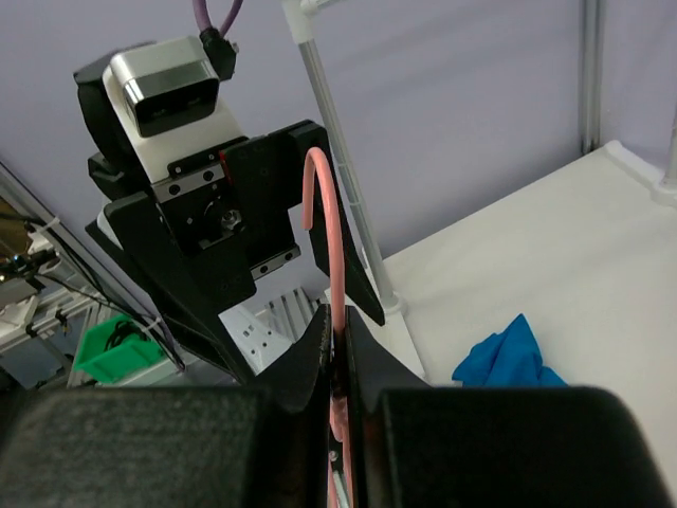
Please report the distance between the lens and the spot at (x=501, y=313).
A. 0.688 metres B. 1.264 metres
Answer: A
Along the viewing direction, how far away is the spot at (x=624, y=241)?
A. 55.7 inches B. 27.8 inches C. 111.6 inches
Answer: B
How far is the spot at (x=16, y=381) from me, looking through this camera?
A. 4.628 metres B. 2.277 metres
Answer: B
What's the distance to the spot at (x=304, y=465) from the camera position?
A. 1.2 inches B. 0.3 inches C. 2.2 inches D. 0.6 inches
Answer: C
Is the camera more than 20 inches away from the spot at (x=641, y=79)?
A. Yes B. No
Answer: A
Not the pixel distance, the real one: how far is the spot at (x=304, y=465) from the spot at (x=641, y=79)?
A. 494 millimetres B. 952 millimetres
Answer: B
